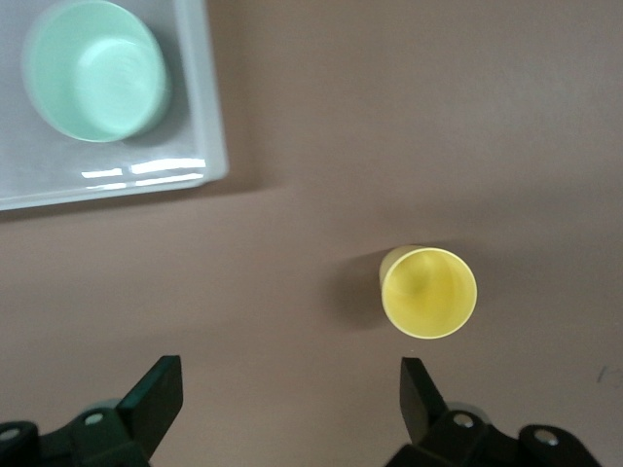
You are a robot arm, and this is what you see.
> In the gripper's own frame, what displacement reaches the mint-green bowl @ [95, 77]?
left by 20.6 cm; up by 20.2 cm; forward by 22.4 cm
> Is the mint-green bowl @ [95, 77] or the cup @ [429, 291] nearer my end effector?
cup
